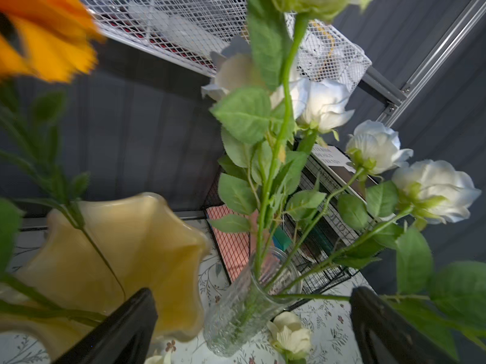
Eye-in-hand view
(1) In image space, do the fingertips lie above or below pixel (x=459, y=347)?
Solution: above
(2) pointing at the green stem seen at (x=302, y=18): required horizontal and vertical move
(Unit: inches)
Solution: right: 1.1, then up: 4.4
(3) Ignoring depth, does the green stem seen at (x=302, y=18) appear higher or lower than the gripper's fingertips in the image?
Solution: higher
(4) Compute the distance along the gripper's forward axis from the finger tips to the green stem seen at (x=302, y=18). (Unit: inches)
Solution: 2.9
